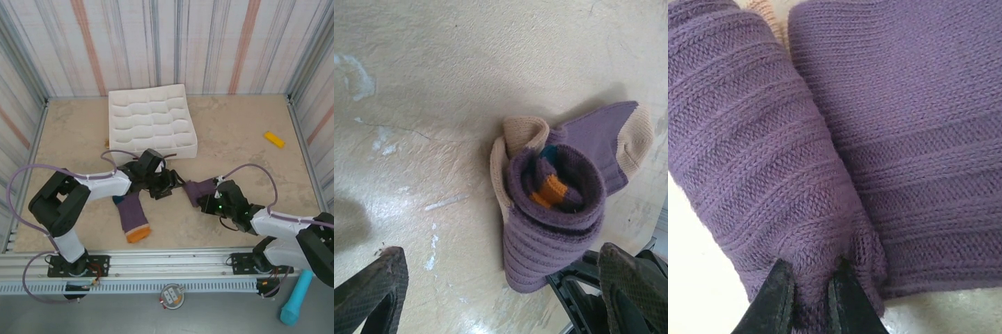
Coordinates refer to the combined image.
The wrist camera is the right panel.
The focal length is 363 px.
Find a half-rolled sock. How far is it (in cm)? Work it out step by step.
Location: (737, 148)
Edge pixels: (693, 208), (826, 125)
Size in the image = sqrt((826 - 693)**2 + (208 - 125)**2) = 157 px
Physical size ~ 4.1 cm
Depth = focal length * physical size / size in the image = 363 * 4.1 / 157 = 9.5 cm
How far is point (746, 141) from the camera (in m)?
0.09
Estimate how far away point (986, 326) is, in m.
0.09
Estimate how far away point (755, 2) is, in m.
0.15
